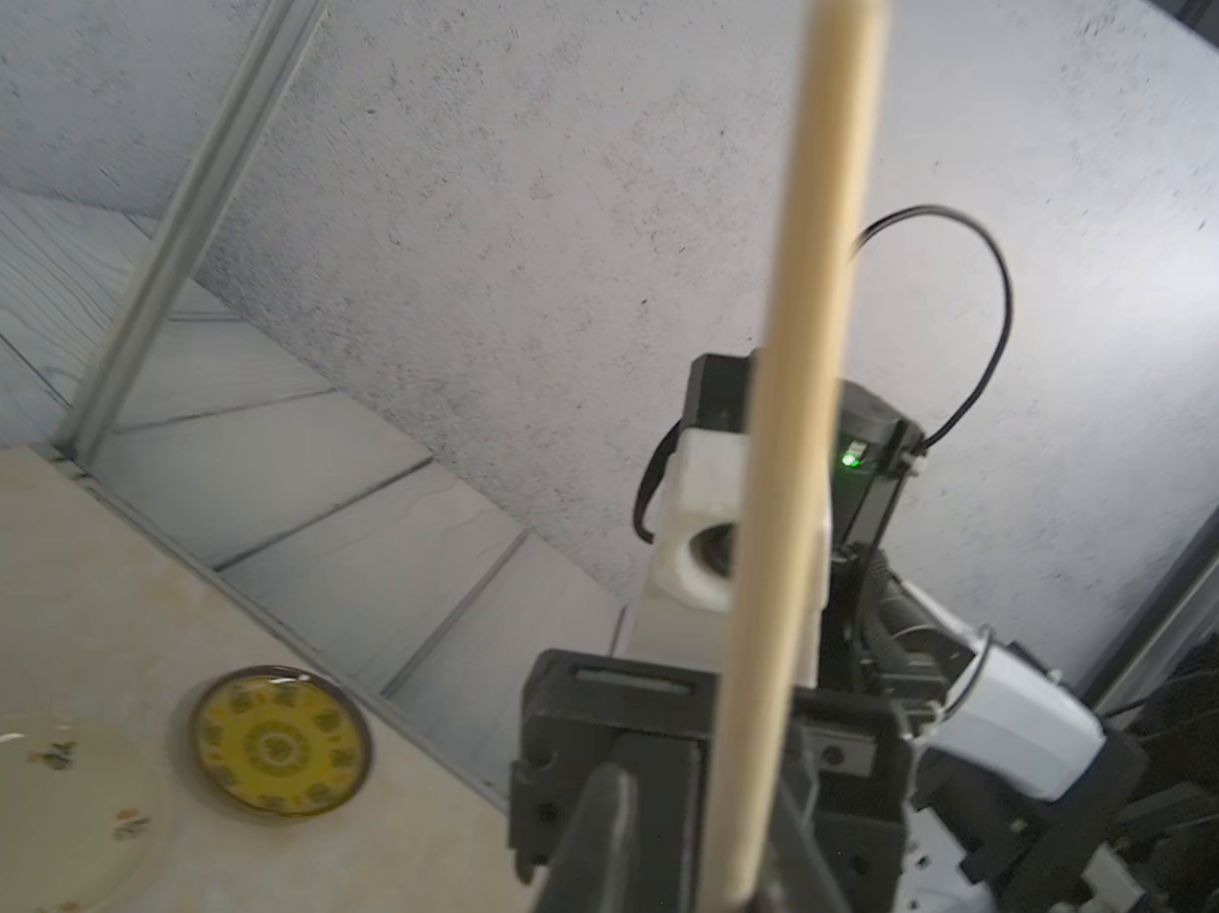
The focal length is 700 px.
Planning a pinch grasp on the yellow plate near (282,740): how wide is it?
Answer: 147 millimetres
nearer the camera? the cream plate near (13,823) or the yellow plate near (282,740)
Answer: the cream plate
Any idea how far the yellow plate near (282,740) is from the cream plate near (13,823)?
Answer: 179 millimetres
